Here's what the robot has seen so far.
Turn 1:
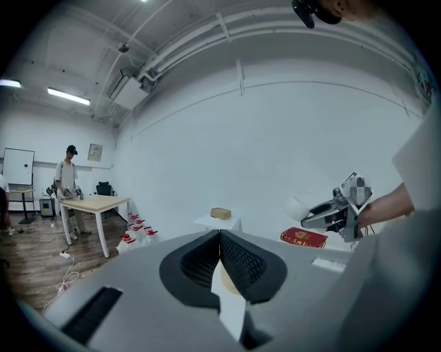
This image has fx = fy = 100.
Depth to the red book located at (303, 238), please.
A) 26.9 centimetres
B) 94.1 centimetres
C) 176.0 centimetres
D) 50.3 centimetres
D
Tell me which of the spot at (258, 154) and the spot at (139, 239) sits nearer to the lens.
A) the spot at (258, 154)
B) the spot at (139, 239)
A
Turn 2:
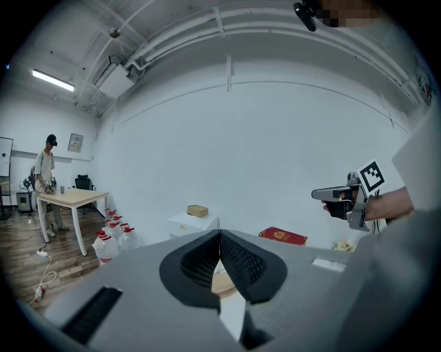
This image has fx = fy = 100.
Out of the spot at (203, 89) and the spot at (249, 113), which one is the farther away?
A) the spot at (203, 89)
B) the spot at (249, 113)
A
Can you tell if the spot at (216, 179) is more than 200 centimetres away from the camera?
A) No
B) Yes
A
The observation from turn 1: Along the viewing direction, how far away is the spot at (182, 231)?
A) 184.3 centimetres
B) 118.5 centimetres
B
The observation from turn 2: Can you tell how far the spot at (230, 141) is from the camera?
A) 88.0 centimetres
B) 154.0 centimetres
A
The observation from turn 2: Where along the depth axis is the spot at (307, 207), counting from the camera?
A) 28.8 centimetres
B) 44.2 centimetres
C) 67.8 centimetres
C
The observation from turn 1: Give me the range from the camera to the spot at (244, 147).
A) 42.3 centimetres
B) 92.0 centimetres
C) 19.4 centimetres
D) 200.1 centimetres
B
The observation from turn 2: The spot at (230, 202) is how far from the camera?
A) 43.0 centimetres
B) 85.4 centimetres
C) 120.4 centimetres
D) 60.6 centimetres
B
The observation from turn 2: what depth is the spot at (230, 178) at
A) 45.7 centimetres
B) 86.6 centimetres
B
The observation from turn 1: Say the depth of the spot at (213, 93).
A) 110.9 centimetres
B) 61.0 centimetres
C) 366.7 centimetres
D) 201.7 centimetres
A
